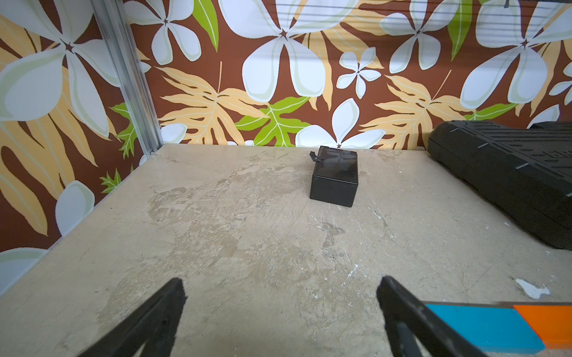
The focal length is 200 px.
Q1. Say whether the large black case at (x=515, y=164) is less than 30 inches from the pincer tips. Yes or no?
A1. Yes.

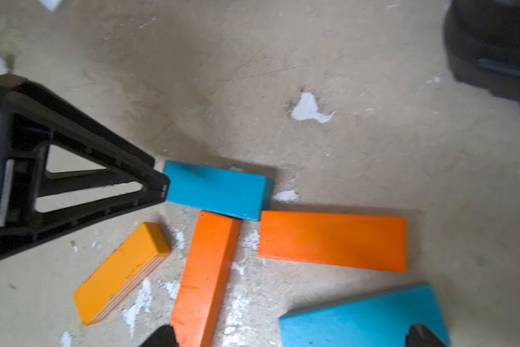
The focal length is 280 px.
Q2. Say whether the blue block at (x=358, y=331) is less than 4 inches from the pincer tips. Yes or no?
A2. Yes.

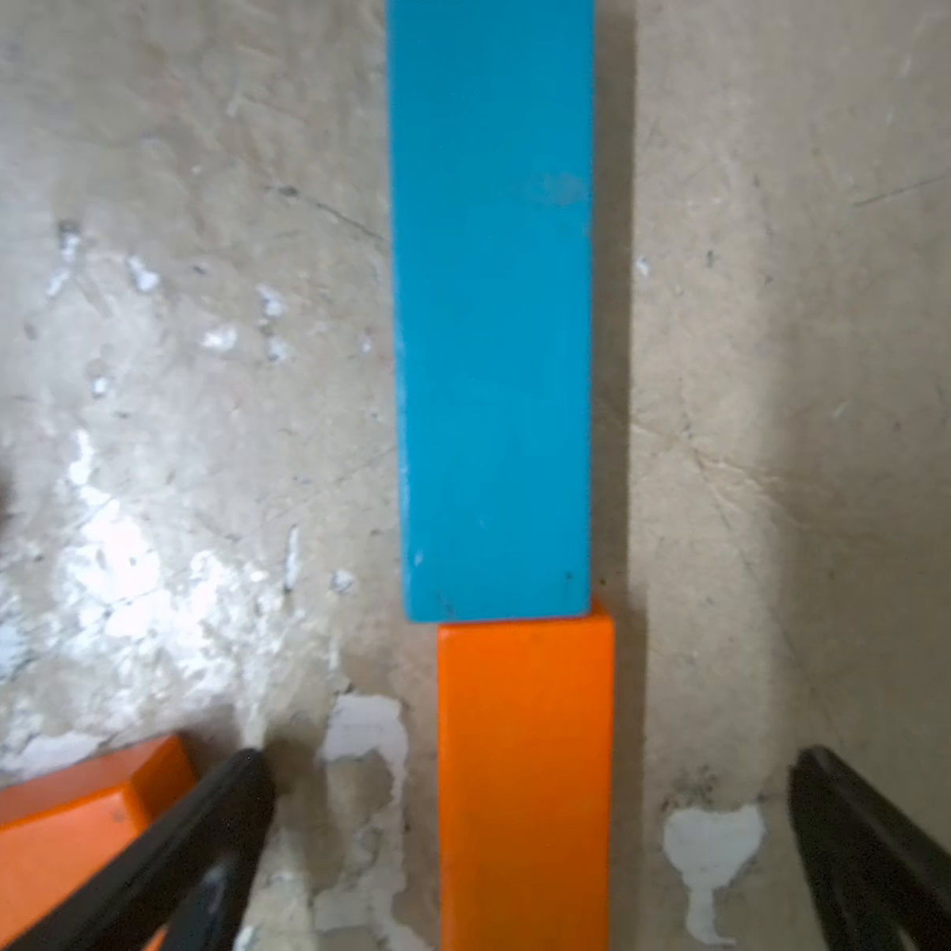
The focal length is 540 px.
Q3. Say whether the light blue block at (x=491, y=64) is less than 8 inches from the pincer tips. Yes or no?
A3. Yes.

